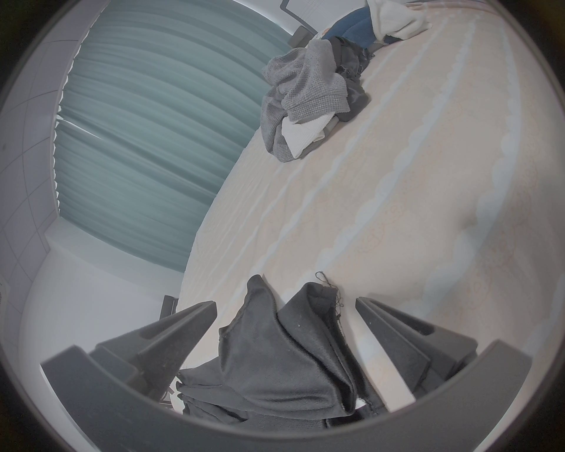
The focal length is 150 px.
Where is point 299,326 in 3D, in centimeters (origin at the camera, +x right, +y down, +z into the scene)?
(1.4, 8.2, 11.1)

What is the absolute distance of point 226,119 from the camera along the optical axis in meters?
1.156

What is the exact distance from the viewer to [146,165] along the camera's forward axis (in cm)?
120.6

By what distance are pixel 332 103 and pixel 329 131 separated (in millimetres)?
53

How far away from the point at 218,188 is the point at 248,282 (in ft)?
5.111

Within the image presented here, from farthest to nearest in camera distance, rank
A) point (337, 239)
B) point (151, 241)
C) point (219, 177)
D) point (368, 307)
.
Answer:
point (151, 241)
point (219, 177)
point (337, 239)
point (368, 307)

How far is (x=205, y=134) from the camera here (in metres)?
1.195

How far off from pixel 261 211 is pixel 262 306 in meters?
0.175

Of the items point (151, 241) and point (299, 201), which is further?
point (151, 241)

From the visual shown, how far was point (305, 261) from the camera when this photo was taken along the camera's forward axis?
0.507ft

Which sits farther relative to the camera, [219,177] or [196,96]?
[219,177]

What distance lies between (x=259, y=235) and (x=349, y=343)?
0.674ft

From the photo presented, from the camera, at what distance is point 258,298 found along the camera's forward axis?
181 mm

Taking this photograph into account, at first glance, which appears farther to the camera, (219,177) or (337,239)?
(219,177)

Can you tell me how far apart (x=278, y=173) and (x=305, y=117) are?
132mm

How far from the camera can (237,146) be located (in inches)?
52.26

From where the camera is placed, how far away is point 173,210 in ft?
5.209

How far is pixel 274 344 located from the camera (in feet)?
0.433

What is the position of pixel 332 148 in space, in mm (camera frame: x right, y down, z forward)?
(69, -107, 192)

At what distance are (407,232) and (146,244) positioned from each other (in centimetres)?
267.3

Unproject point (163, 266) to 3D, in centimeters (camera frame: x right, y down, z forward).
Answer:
(-197.1, 66.0, 209.7)

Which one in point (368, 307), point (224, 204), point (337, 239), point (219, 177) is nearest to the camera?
point (368, 307)

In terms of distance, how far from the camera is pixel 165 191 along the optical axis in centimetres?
142.9
